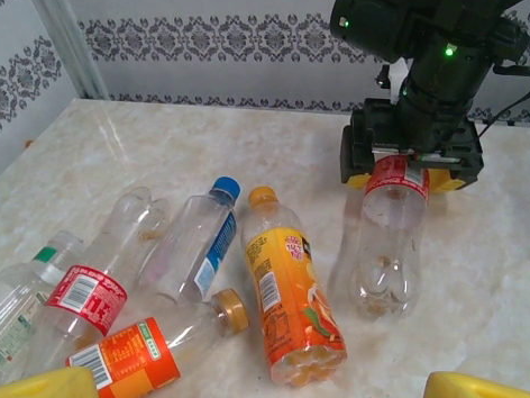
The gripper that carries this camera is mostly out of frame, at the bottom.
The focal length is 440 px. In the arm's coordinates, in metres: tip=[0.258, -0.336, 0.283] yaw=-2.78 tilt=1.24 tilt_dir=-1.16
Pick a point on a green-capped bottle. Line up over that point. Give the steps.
Green-capped bottle: pixel (1, 316)
Going straight down, the gripper lands: below the image
Offset right in the image ≈ -0.264 m
Offset up in the image ≈ 0.179 m
Image right, in the arm's axes = (cos(yaw), sin(yaw)) = (cos(-2.78), sin(-2.78)) = (-0.935, -0.354)
Image up, in the arm's axes = (-sin(yaw), cos(yaw)) = (0.354, -0.935)
Move = offset right × image right + offset up × image up = -0.264 × (-0.935, -0.354) + 0.179 × (0.354, -0.935) = (0.310, -0.074) m
Goal = tip + move = (0.258, -0.336) + (0.310, -0.074) = (0.568, -0.410) m
Length of the move = √(0.310² + (-0.074)²) = 0.319 m
Lined up to begin with (within 0.02 m)? 0.319 ≥ 0.02, so no
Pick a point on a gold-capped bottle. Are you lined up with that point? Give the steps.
Gold-capped bottle: pixel (140, 358)
Going straight down, the gripper lands: below the image
Offset right in the image ≈ -0.123 m
Offset up in the image ≈ 0.129 m
Image right, in the arm's axes = (cos(yaw), sin(yaw)) = (cos(-2.78), sin(-2.78)) = (-0.935, -0.354)
Image up, in the arm's axes = (-sin(yaw), cos(yaw)) = (0.354, -0.935)
Move = offset right × image right + offset up × image up = -0.123 × (-0.935, -0.354) + 0.129 × (0.354, -0.935) = (0.161, -0.077) m
Goal = tip + move = (0.258, -0.336) + (0.161, -0.077) = (0.419, -0.413) m
Length of the move = √(0.161² + (-0.077)²) = 0.178 m
Lined up (within 0.02 m)? 0.178 ≥ 0.02, so no
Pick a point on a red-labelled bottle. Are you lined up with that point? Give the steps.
Red-labelled bottle: pixel (90, 296)
Going straight down, the gripper lands: below the image
Offset right in the image ≈ -0.182 m
Offset up in the image ≈ 0.192 m
Image right, in the arm's axes = (cos(yaw), sin(yaw)) = (cos(-2.78), sin(-2.78)) = (-0.935, -0.354)
Image up, in the arm's axes = (-sin(yaw), cos(yaw)) = (0.354, -0.935)
Move = offset right × image right + offset up × image up = -0.182 × (-0.935, -0.354) + 0.192 × (0.354, -0.935) = (0.238, -0.115) m
Goal = tip + move = (0.258, -0.336) + (0.238, -0.115) = (0.496, -0.451) m
Length of the move = √(0.238² + (-0.115)²) = 0.264 m
Lined up (within 0.02 m)? 0.264 ≥ 0.02, so no
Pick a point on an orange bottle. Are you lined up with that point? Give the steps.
Orange bottle: pixel (292, 305)
Going straight down, the gripper lands: below the image
Offset right in the image ≈ -0.003 m
Offset up in the image ≈ 0.162 m
Image right, in the arm's axes = (cos(yaw), sin(yaw)) = (cos(-2.78), sin(-2.78)) = (-0.935, -0.354)
Image up, in the arm's axes = (-sin(yaw), cos(yaw)) = (0.354, -0.935)
Move = offset right × image right + offset up × image up = -0.003 × (-0.935, -0.354) + 0.162 × (0.354, -0.935) = (0.060, -0.150) m
Goal = tip + move = (0.258, -0.336) + (0.060, -0.150) = (0.318, -0.486) m
Length of the move = √(0.060² + (-0.150)²) = 0.162 m
Lined up (within 0.02 m)? 0.162 ≥ 0.02, so no
